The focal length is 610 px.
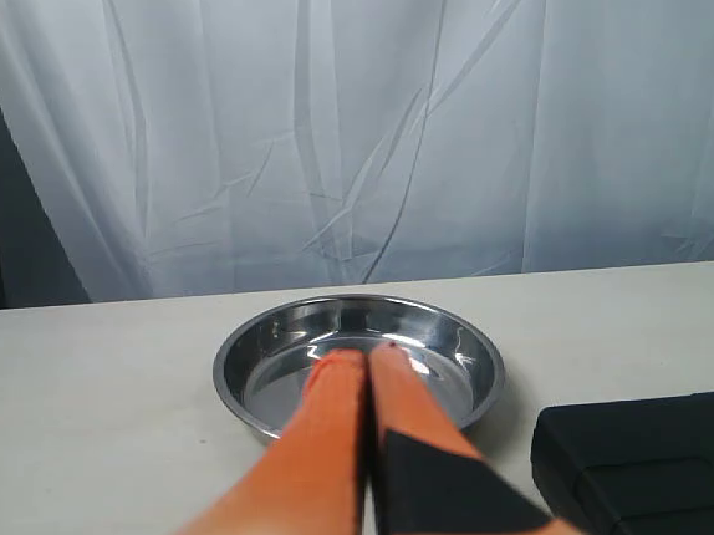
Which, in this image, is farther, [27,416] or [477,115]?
[477,115]

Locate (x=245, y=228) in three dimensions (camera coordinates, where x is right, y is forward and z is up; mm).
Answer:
(-127, 697, 45)

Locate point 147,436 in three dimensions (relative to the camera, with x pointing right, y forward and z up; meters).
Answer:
(-0.142, 0.428, -0.114)

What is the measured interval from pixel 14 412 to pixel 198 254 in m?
0.286

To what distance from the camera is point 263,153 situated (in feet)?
2.172

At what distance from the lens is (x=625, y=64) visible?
66.0cm

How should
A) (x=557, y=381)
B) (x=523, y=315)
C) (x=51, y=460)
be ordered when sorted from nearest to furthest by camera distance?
(x=51, y=460)
(x=557, y=381)
(x=523, y=315)

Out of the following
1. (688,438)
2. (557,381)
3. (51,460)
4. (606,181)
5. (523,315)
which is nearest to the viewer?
(688,438)

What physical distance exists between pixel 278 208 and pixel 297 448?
0.621 metres

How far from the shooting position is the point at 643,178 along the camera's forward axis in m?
0.721

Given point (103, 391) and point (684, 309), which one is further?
point (684, 309)

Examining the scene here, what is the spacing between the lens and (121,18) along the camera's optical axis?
1.937 feet

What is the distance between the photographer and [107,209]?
67.7 cm

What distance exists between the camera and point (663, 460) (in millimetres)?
321

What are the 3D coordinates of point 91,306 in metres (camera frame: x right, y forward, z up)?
(-0.263, 0.616, -0.038)

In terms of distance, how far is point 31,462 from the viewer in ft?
1.323

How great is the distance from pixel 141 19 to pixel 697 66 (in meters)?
0.593

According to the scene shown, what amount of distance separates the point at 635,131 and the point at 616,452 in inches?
19.01

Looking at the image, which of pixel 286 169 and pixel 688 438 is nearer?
pixel 688 438

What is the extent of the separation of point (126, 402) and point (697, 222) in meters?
0.672

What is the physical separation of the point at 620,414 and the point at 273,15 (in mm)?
477

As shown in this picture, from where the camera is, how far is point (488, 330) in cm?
55.9

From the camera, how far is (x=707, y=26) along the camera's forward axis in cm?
65.2
